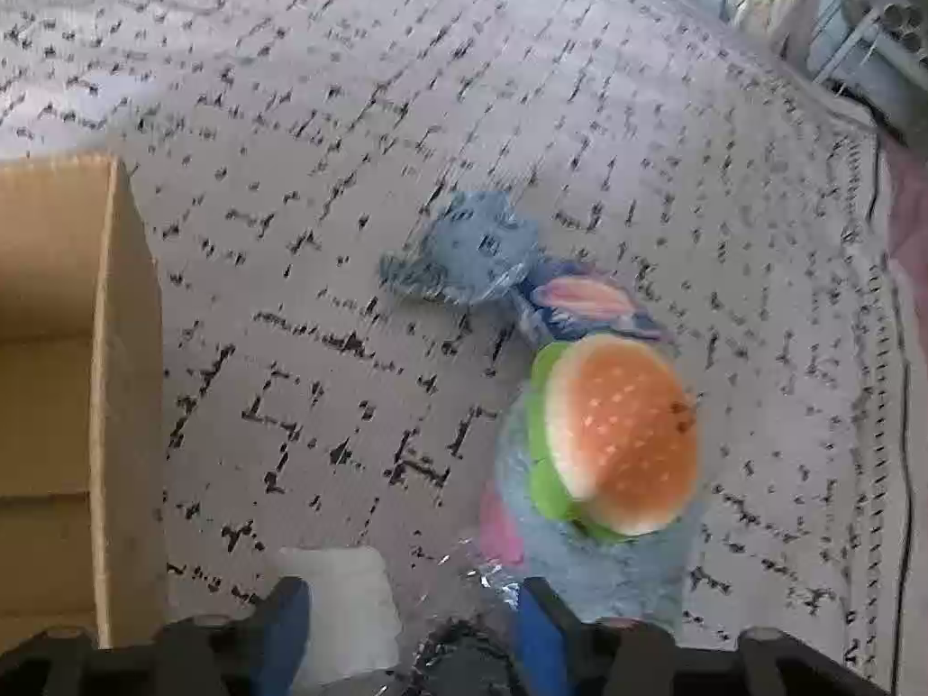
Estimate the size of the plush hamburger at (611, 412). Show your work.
Actual size ≈ 5.8 cm
Endpoints: (610, 334), (615, 537)
Size in pixels = √((615 − 610)² + (537 − 334)²) = 203 px
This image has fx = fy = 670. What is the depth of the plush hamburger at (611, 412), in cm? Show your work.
Distance from the camera = focal length × actual size / size in pixels = 670 × 5.8 / 203 = 19.1 cm
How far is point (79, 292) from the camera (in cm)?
21.9
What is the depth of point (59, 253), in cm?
20.0
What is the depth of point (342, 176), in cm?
31.1
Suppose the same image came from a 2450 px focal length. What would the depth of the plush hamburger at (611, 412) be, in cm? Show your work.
Distance from the camera = focal length × actual size / size in pixels = 2450 × 5.8 / 203 = 70.0 cm
